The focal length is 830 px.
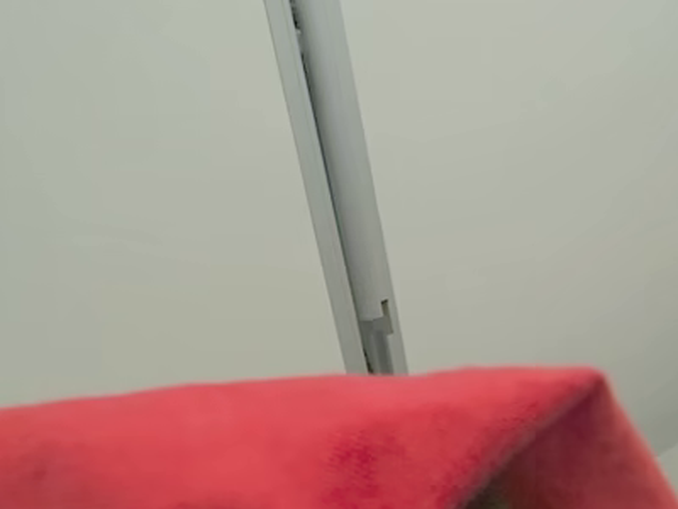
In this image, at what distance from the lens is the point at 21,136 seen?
23.92 inches

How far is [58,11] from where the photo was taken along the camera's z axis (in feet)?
2.047

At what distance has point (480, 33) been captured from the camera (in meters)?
0.864

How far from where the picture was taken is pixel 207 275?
0.691 metres

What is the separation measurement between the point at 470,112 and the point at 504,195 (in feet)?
0.317

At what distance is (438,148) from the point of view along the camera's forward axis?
839 mm

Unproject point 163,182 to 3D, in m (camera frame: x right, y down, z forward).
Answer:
(-0.133, -0.054, 0.671)

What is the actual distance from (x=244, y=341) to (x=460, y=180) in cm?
29.1

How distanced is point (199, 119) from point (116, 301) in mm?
159

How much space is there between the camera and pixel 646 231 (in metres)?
1.040

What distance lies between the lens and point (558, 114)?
3.069ft

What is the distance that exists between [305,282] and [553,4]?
42.9cm

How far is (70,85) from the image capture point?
2.063ft

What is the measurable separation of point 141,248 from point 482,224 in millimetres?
373

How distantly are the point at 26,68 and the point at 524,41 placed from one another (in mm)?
511

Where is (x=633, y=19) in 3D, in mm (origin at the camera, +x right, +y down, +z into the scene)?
(352, -279, 997)

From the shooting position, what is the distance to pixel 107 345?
0.640 metres

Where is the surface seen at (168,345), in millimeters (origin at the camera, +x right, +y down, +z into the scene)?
(-133, 73, 669)
